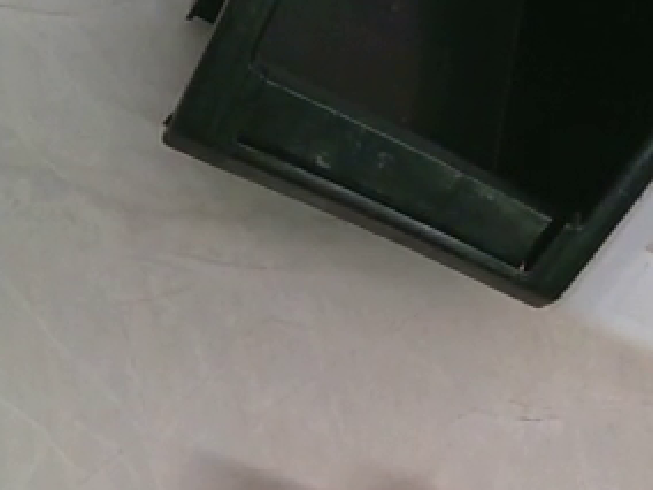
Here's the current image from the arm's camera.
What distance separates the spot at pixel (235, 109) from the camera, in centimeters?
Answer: Its depth is about 21.6cm.
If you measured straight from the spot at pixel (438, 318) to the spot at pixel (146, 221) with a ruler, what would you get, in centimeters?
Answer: The distance is about 9.3cm.
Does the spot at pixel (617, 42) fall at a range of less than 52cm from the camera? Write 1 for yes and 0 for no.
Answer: 1
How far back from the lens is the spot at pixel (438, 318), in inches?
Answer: Estimated at 10.8in.
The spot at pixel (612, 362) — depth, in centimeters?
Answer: Approximately 30.4cm.
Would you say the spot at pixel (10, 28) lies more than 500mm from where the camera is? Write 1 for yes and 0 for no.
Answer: 0
